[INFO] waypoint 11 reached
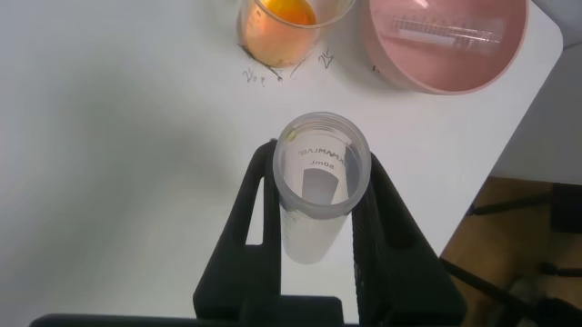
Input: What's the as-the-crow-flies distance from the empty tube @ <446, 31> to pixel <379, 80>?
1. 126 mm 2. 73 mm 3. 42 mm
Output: 2
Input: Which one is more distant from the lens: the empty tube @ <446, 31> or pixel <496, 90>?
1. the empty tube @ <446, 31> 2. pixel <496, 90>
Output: 2
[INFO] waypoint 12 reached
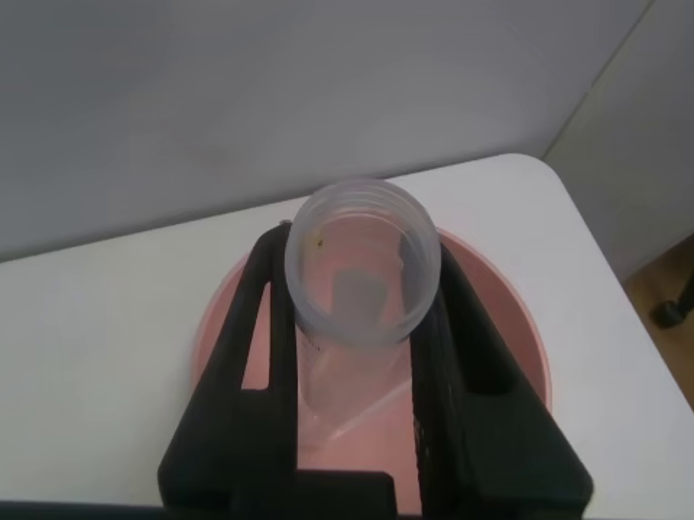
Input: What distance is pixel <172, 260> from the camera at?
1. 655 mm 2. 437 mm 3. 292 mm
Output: 3
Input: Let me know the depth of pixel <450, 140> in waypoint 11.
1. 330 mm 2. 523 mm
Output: 1
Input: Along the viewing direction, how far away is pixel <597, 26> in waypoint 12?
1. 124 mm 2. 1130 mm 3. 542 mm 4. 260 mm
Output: 4
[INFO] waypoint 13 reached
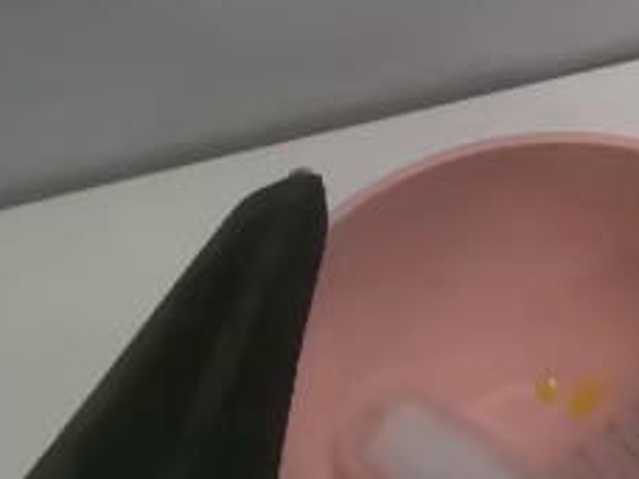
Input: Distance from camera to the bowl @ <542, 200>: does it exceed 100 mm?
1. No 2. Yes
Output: 2
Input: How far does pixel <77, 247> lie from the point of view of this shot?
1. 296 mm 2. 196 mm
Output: 1
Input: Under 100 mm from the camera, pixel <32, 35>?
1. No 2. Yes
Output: 1
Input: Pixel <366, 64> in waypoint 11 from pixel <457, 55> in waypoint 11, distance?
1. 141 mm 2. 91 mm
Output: 2
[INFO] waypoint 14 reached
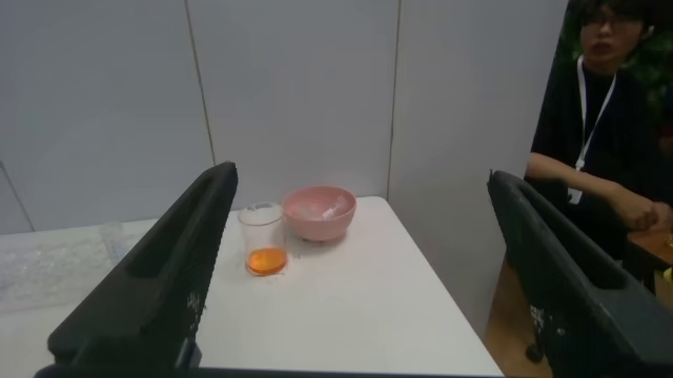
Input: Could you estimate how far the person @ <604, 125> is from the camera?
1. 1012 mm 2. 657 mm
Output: 1
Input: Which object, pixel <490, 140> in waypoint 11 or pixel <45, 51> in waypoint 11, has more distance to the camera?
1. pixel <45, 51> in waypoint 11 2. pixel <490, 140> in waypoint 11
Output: 2
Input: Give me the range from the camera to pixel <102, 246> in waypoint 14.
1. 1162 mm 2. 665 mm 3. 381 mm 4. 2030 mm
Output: 2
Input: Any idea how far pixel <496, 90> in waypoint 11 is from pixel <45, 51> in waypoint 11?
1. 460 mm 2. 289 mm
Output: 1
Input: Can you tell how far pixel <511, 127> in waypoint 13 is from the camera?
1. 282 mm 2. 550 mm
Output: 1
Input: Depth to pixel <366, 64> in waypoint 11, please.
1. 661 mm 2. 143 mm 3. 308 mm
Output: 3
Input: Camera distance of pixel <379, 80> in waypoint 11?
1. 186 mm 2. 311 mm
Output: 2
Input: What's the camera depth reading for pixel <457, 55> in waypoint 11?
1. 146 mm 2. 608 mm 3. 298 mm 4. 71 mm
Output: 3
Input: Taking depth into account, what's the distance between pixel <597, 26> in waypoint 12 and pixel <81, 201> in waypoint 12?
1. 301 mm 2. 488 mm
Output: 1
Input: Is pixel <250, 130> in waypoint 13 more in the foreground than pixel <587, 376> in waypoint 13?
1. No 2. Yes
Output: 1
